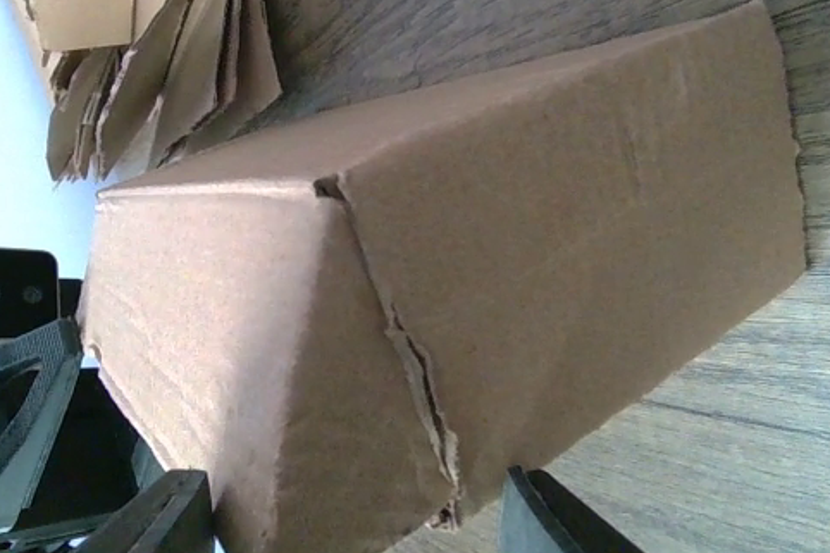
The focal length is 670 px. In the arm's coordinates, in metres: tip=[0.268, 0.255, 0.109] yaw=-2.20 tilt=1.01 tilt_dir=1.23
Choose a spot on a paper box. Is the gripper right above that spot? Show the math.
Paper box: at (359, 309)
Spot straight below the gripper: (761, 268)
Gap right in the image: about -0.007 m
Gap up in the image: about 0.031 m (measured in the arm's xy plane; from this camera angle, the point appears below the landing spot)
Image right, in the arm's axes = (cos(yaw), sin(yaw)) = (cos(-2.20), sin(-2.20)) = (-0.589, -0.808)
Image up, in the arm's axes = (-sin(yaw), cos(yaw)) = (0.808, -0.589)
Move = gap right * image right + gap up * image up = -0.007 * (-0.589, -0.808) + 0.031 * (0.808, -0.589) = (0.029, -0.013) m
Target = tip + move = (0.268, 0.255) + (0.029, -0.013) = (0.297, 0.242) m
Distance to move = sqrt(0.029^2 + (-0.013)^2) = 0.032 m
Lined up (within 0.02 m)? 0.032 >= 0.02, so no
